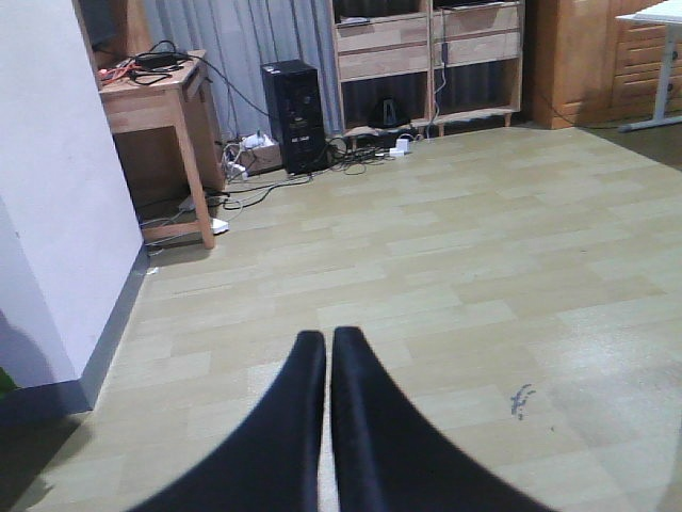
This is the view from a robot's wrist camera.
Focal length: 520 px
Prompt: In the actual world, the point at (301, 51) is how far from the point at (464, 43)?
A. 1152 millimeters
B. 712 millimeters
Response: A.

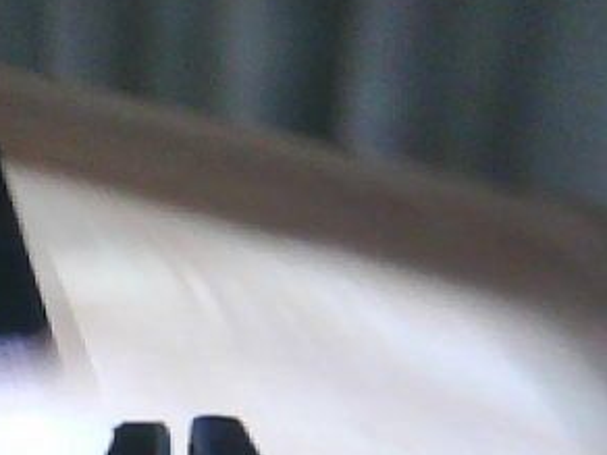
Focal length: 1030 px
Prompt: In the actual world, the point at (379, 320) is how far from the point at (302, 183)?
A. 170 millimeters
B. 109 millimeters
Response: B.

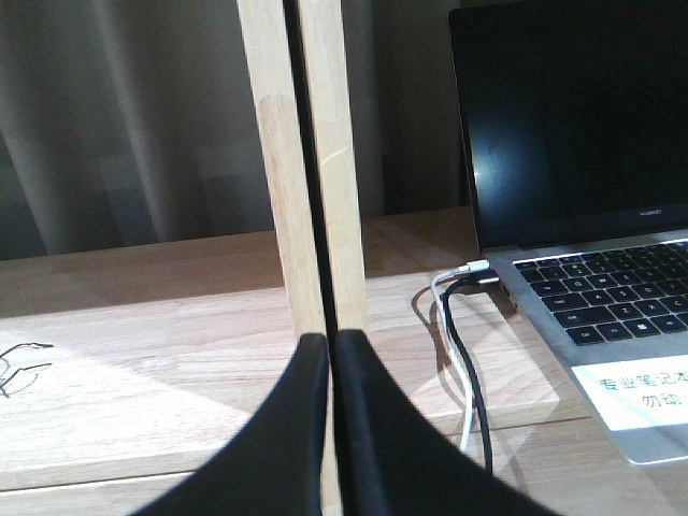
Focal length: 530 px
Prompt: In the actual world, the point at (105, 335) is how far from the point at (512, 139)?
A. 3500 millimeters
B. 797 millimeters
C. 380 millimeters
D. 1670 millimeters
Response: C.

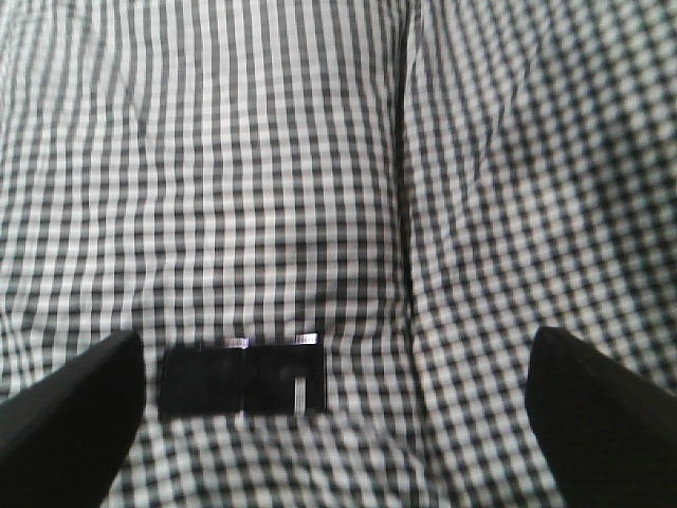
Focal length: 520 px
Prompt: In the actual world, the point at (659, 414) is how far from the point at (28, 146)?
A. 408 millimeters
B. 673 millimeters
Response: B.

